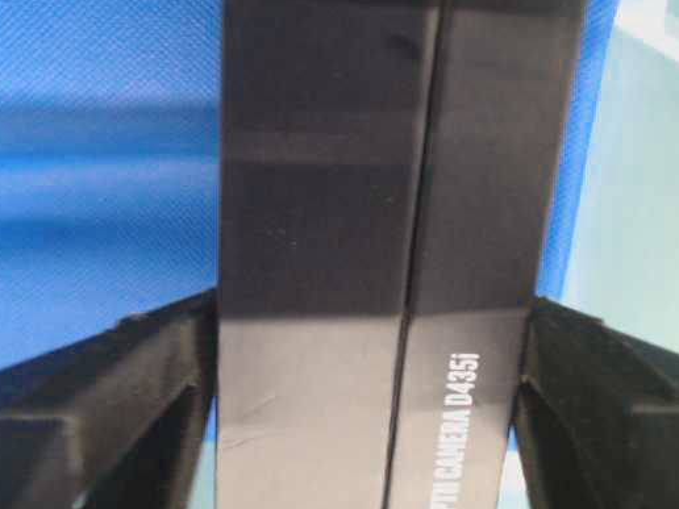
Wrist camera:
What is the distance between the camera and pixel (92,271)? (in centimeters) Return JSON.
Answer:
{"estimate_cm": 22.1}
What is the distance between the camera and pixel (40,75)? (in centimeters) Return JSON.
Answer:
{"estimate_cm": 20.0}
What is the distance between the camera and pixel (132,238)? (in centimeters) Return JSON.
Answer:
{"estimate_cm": 21.8}
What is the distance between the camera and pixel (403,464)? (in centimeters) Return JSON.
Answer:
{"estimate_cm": 14.1}
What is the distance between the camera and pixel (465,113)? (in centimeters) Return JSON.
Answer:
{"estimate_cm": 11.4}
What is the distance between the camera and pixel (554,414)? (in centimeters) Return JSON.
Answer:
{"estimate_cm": 12.6}
